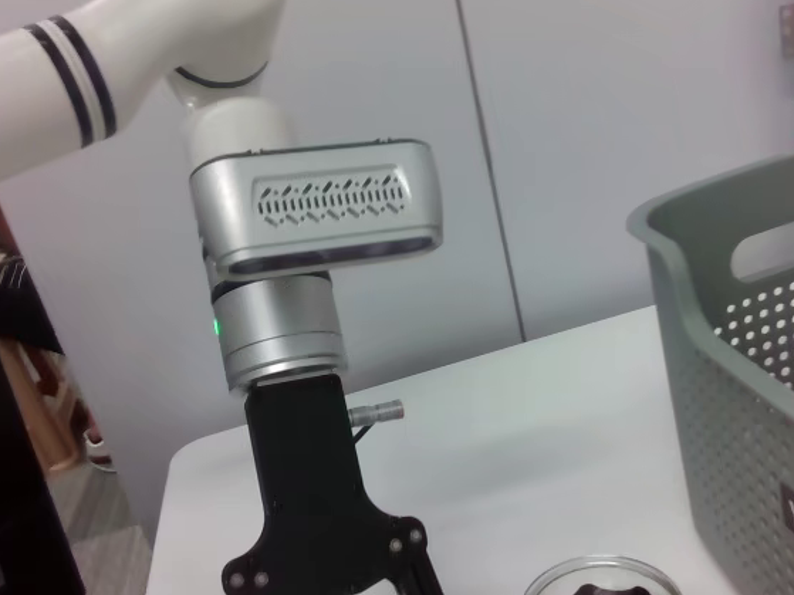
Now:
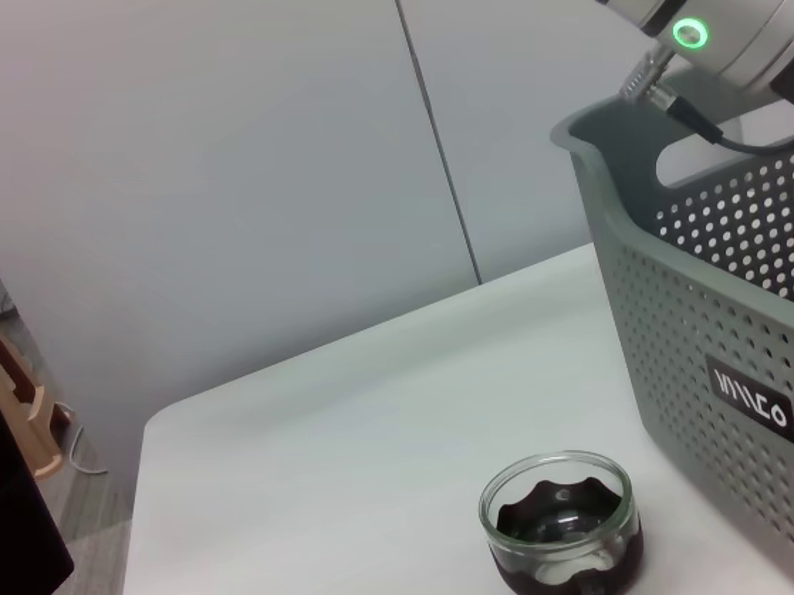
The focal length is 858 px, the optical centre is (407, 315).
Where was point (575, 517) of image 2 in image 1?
out of view
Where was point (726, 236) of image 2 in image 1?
out of view
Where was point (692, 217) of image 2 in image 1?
[764, 313]
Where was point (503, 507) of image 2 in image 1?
out of view
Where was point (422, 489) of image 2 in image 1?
[454, 568]
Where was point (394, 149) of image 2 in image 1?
[447, 199]
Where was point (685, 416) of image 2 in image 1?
[746, 535]
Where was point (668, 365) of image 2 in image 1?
[733, 480]
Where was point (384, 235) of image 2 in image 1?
[429, 283]
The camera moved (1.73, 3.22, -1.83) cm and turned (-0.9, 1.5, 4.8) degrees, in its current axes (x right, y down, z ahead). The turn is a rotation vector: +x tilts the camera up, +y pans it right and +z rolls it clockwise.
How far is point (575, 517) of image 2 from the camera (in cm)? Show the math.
Same point in image 1: out of view, so can't triangulate
Estimated depth: about 44.6 cm
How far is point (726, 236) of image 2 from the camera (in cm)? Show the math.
Same point in image 1: out of view, so can't triangulate
Estimated depth: about 51.4 cm
